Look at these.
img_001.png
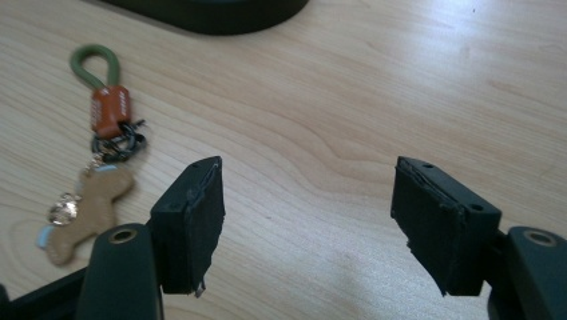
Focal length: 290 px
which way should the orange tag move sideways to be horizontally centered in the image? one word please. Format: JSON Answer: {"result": "right"}
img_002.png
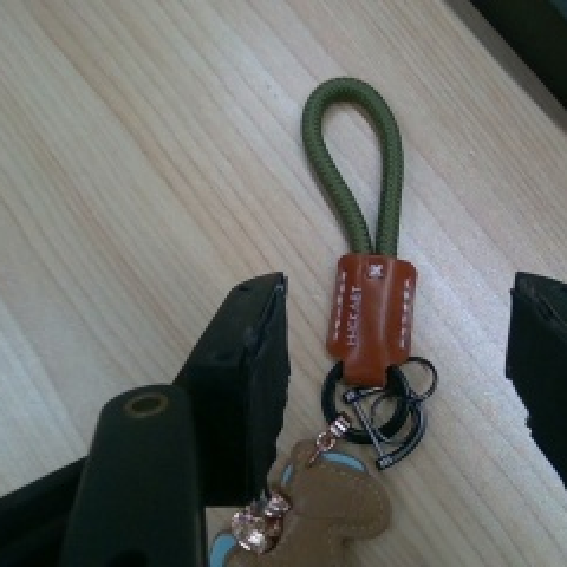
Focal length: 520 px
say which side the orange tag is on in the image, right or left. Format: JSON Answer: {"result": "right"}
